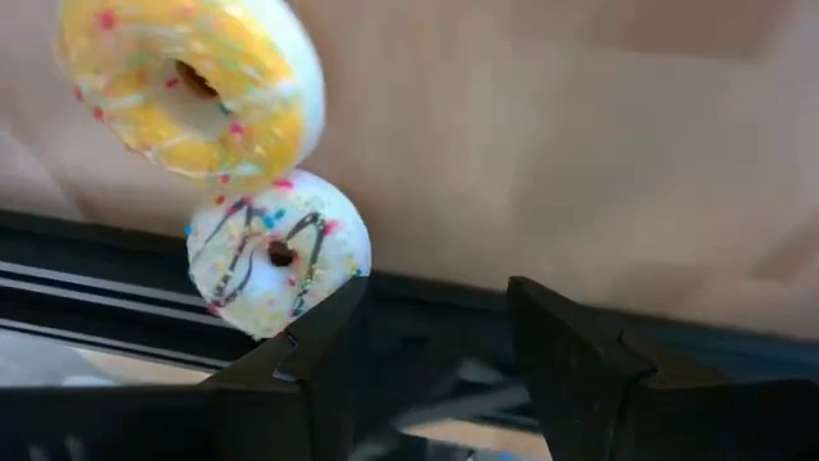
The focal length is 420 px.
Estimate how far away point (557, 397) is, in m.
0.080
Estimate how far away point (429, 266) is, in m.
0.133
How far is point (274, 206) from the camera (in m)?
0.105
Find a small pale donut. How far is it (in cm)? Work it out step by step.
Pixel: (277, 241)
Opposite edges: (200, 293), (350, 202)
Span in the image = sqrt((350 - 200)^2 + (293 - 202)^2) = 175 px
Actual span ≈ 4.9 cm
Distance = focal length * actual span / span in the image = 420 * 4.9 / 175 = 11.8 cm
